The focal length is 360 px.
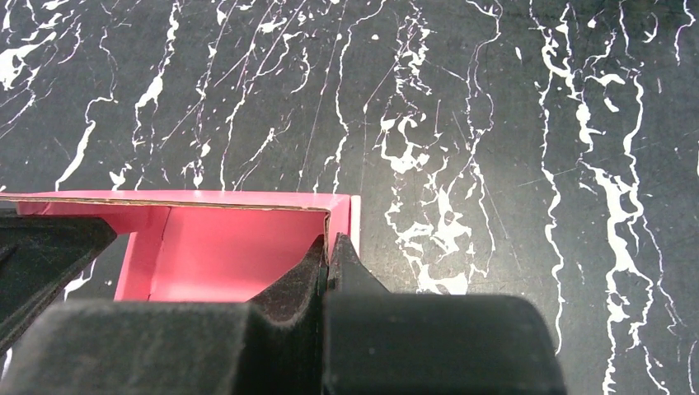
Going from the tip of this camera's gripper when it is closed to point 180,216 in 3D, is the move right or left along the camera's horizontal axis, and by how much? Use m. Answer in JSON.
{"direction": "left", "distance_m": 0.093}

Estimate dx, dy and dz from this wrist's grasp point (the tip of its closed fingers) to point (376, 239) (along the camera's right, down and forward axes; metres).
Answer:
(0.024, 0.005, 0.066)

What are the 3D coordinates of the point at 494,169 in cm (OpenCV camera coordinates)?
(9.0, -2.0, 22.4)

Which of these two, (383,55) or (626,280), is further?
(383,55)

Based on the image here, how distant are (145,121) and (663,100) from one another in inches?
13.85

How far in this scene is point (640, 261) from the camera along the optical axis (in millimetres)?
200

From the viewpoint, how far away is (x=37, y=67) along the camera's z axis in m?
0.276

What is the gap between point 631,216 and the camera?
0.685 feet

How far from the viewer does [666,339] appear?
187mm

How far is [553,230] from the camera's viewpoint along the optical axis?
0.209m

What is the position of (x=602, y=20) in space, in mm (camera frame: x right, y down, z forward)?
(182, -130, 254)

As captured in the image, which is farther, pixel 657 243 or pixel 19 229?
pixel 657 243

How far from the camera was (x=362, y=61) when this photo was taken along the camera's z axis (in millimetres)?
257

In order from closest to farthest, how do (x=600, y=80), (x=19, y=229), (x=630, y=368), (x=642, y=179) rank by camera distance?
(x=19, y=229)
(x=630, y=368)
(x=642, y=179)
(x=600, y=80)

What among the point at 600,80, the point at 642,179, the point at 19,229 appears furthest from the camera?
the point at 600,80

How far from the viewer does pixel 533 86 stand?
0.790 ft

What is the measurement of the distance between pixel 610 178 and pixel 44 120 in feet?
1.275

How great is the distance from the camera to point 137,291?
0.669 ft

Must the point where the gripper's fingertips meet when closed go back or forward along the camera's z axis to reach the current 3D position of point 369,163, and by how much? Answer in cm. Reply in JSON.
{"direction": "forward", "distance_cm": 8.2}

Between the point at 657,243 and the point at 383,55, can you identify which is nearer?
the point at 657,243

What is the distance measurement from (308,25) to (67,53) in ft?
0.631

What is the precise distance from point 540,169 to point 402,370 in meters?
0.226

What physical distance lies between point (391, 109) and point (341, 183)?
0.063 meters

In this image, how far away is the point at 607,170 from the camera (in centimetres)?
21.9

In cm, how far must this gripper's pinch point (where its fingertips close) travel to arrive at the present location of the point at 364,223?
7.1

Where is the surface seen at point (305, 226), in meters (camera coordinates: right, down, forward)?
(-0.026, 0.015, 0.209)

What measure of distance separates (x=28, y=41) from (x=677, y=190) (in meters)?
0.476
